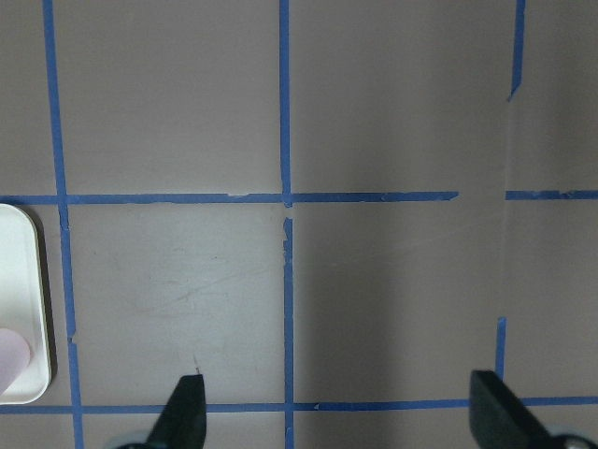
What's the straight distance from the surface at (348, 405) over to the surface at (327, 407)? Use m.
0.024 meters
What's the straight distance from the surface at (333, 39) over to the surface at (326, 272)? Use m.
0.244 meters
What's the straight distance from the surface at (320, 200) over to the surface at (372, 185)? Use m.
0.057 meters
Estimate how far from the lens the surface at (320, 200) is. Use m.
Close to 0.470 meters.
what depth is the surface at (333, 39) at
Use m.
Roughly 0.444 meters from the viewpoint.
What's the distance to the surface at (327, 407) from the camera position? Use m.
0.508 meters.
Camera distance of the surface at (348, 405)? Use m.
I'd say 0.508 meters.
